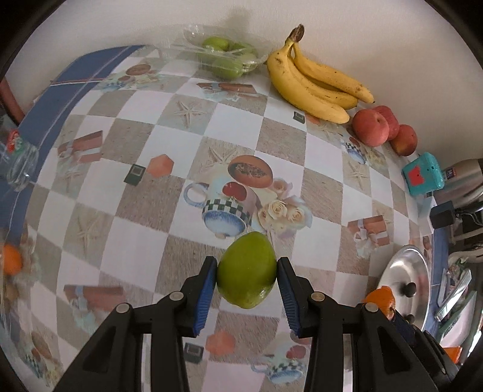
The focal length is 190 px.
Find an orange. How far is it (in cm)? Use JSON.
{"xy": [383, 297], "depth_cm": 18.2}
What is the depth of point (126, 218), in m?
0.169
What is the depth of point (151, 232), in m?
0.172
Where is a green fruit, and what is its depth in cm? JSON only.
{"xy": [247, 267], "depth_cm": 10.3}
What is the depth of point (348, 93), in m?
0.260
